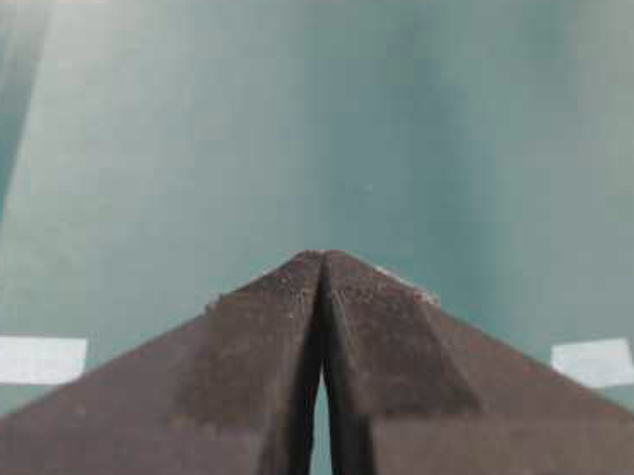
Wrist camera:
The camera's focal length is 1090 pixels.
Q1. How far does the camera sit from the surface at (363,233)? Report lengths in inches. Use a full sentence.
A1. Seen from the camera, the surface at (363,233) lies at a depth of 14.9 in.

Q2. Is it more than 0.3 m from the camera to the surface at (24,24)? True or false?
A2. True

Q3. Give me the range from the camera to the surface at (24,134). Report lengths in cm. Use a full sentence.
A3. The z-distance from the camera to the surface at (24,134) is 40.5 cm.

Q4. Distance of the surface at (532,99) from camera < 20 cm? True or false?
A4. False

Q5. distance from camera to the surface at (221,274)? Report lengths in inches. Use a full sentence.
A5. The surface at (221,274) lies at roughly 14.1 in from the camera.

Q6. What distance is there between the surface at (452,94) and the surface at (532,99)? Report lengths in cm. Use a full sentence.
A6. The segment joining the surface at (452,94) and the surface at (532,99) has a length of 3.3 cm.

